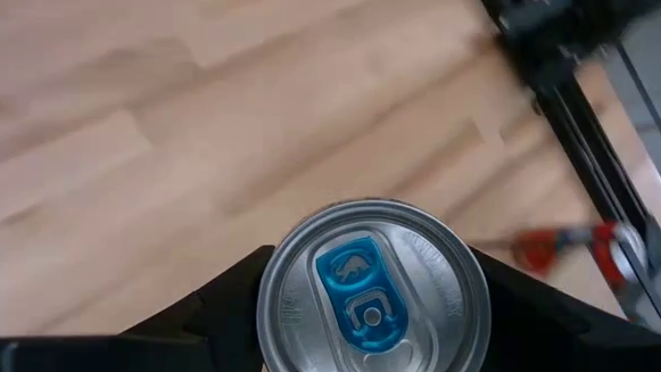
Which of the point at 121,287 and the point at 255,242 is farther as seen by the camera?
the point at 255,242

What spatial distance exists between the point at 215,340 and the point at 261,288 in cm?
2.2

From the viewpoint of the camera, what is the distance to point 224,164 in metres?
0.361

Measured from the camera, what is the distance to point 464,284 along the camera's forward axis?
0.081 meters

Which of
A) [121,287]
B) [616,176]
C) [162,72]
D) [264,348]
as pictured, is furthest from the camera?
[616,176]

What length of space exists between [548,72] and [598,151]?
158 millimetres

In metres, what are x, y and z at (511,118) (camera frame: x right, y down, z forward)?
(0.257, -0.095, 0.523)

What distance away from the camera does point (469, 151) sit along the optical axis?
483 millimetres

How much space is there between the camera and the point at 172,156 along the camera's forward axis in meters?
0.345

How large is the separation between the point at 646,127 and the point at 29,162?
2756 millimetres

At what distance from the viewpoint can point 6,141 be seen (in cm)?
29.9

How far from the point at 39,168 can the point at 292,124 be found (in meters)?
0.227

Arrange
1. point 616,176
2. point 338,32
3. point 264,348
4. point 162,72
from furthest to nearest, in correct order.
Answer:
point 616,176 > point 338,32 > point 162,72 > point 264,348

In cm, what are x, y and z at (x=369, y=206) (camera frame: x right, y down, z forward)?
(0.9, 0.5, 8.4)

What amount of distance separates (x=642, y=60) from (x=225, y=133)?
277.6 centimetres

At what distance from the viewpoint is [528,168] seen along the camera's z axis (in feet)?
1.705

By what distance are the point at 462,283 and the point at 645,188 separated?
73.6cm

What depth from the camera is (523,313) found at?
0.228 feet

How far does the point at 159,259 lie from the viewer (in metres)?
0.326

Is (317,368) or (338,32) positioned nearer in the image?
(317,368)

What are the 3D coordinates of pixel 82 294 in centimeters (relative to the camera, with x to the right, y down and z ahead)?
(-20.5, 8.9, 30.0)

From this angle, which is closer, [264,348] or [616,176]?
[264,348]

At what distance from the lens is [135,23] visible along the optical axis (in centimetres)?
35.2
